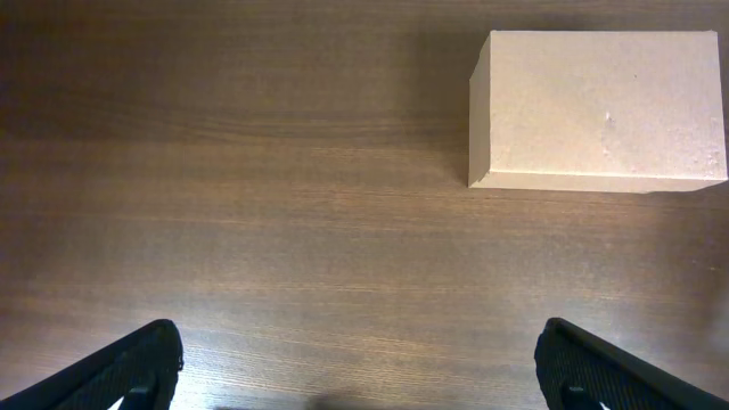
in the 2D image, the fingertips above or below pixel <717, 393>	Above.
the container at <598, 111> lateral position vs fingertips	Right by 20.5 centimetres.
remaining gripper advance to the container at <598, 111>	25.8 centimetres.
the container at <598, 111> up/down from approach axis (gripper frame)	Up by 0.5 centimetres.
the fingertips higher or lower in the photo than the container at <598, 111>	Lower.
